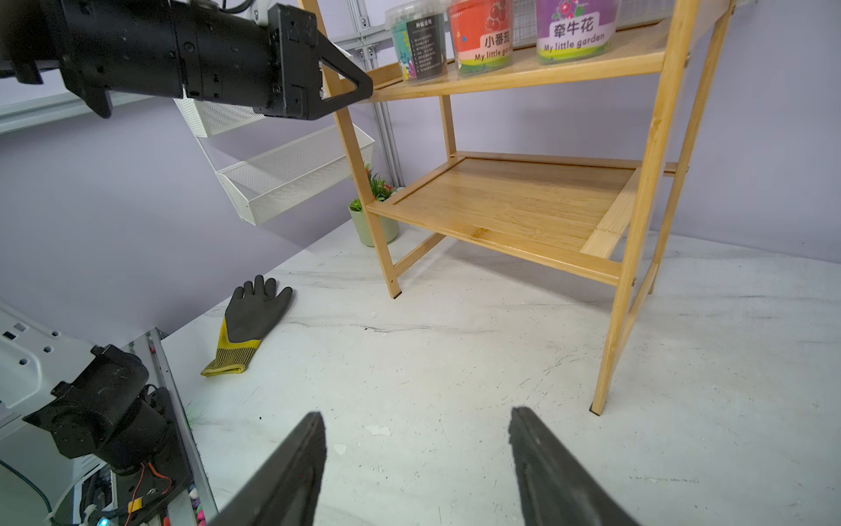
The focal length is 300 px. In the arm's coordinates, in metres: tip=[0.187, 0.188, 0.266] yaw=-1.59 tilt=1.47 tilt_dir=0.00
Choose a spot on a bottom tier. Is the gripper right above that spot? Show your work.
Bottom tier: pixel (547, 212)
Going straight down, the gripper lands: below the picture
Gap right in the picture ~ 0.135 m
Gap up in the picture ~ 0.256 m
Picture right, in the arm's axes = (cos(yaw), sin(yaw)) = (cos(-1.59), sin(-1.59)) = (-0.019, -1.000)
Picture up, in the arm's axes = (-sin(yaw), cos(yaw)) = (1.000, -0.019)
Move = gap right * picture right + gap up * picture up = 0.135 * (-0.019, -1.000) + 0.256 * (1.000, -0.019) = (0.253, -0.140) m
New position = tip + move = (0.187, 0.188) + (0.253, -0.140) = (0.440, 0.048) m
Length of the move = sqrt(0.253**2 + (-0.140)**2) = 0.289 m
Lined up (within 0.02 m)? 0.289 >= 0.02, so no
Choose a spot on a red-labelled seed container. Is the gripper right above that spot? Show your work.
Red-labelled seed container: pixel (480, 19)
Going straight down, the gripper lands: below the picture
Gap right in the picture ~ 0.076 m
Gap up in the picture ~ 0.260 m
Picture right, in the arm's axes = (cos(yaw), sin(yaw)) = (cos(-1.59), sin(-1.59)) = (-0.019, -1.000)
Picture up, in the arm's axes = (-sin(yaw), cos(yaw)) = (1.000, -0.019)
Move = gap right * picture right + gap up * picture up = 0.076 * (-0.019, -1.000) + 0.260 * (1.000, -0.019) = (0.259, -0.081) m
New position = tip + move = (0.187, 0.188) + (0.259, -0.081) = (0.446, 0.107) m
Length of the move = sqrt(0.259**2 + (-0.081)**2) = 0.271 m
Lined up (within 0.02 m)? 0.271 >= 0.02, so no
